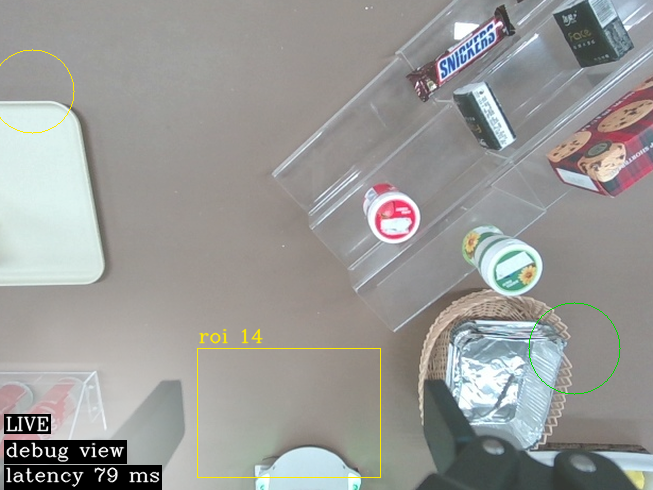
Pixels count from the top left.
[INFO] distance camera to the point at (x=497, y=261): 382 mm.
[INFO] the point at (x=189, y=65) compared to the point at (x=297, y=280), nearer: The point at (x=189, y=65).
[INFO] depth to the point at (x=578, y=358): 686 mm.
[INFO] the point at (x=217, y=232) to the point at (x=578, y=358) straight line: 605 mm.
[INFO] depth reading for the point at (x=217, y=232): 605 mm.
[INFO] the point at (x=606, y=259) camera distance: 630 mm.
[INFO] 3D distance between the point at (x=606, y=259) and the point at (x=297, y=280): 465 mm.
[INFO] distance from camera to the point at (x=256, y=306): 644 mm.
